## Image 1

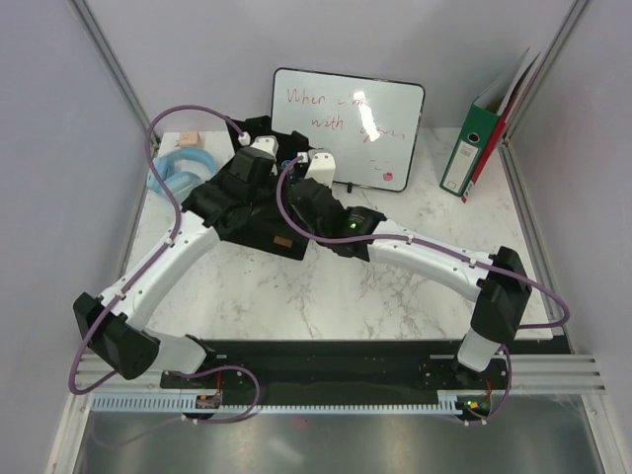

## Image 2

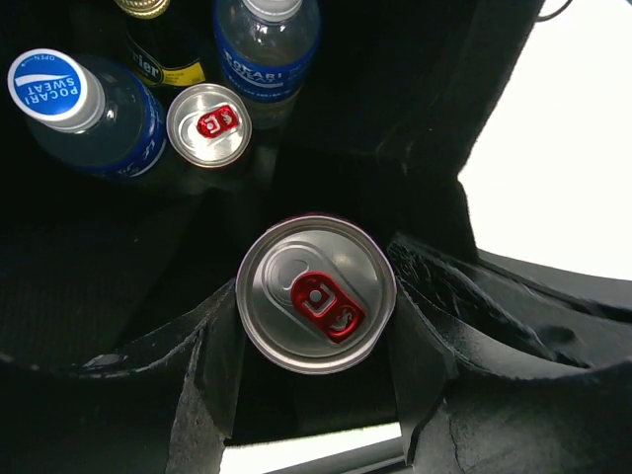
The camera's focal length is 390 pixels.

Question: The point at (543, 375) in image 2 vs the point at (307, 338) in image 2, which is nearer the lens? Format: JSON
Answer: {"estimate": "point at (543, 375) in image 2"}

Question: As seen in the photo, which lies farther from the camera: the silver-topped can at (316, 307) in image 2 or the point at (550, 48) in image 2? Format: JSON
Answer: {"estimate": "point at (550, 48) in image 2"}

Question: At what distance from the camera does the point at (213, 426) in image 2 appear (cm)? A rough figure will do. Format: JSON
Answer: {"estimate_cm": 10}

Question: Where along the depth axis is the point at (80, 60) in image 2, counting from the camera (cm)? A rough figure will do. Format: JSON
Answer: {"estimate_cm": 19}

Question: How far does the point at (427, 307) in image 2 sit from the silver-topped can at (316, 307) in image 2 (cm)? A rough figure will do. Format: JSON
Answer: {"estimate_cm": 3}

